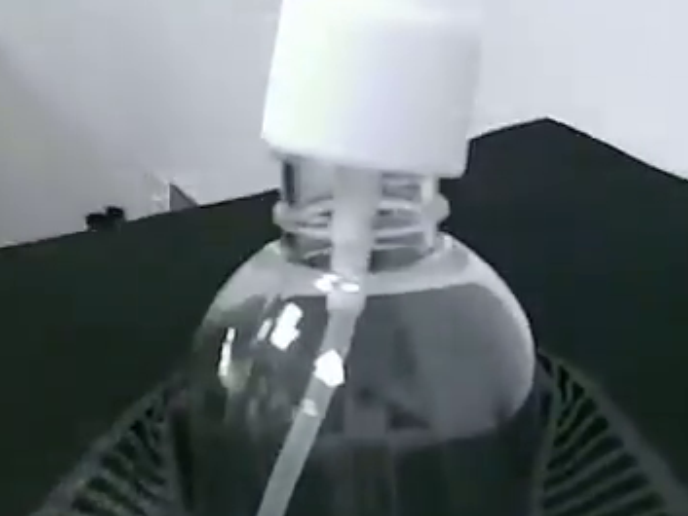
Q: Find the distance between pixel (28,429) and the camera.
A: About 29.0 centimetres from the camera.
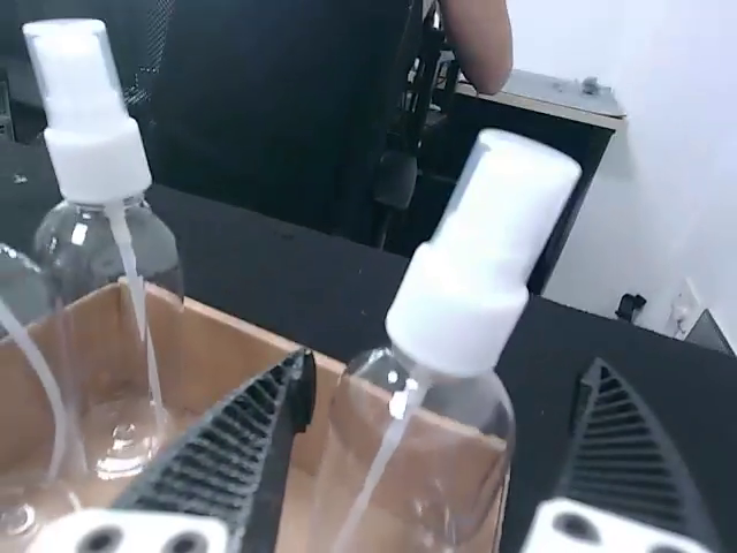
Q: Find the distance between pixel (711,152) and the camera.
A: About 119.2 centimetres from the camera.
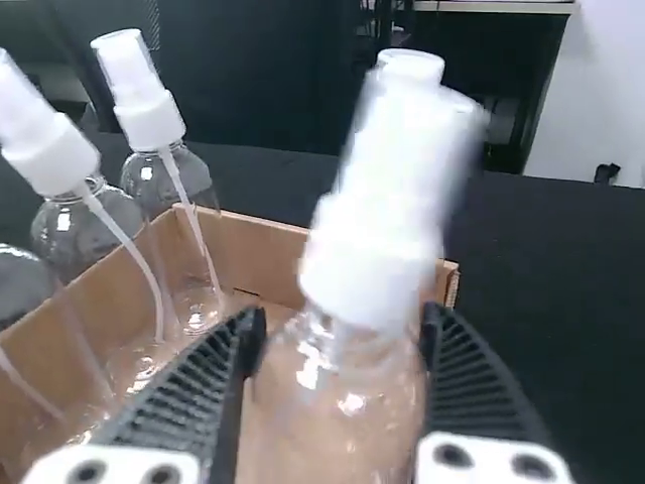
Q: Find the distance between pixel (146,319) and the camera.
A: About 23.6 centimetres from the camera.
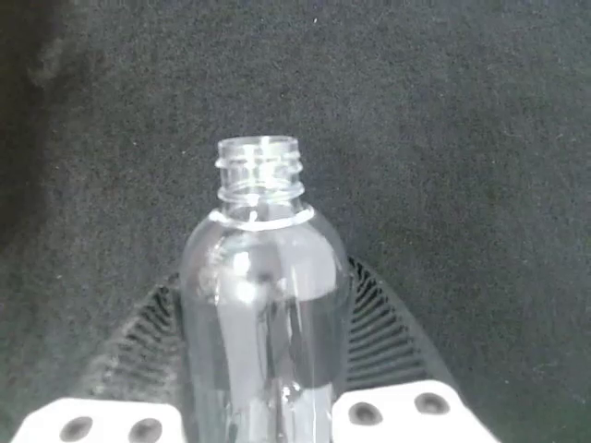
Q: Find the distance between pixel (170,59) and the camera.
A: About 17.1 centimetres from the camera.
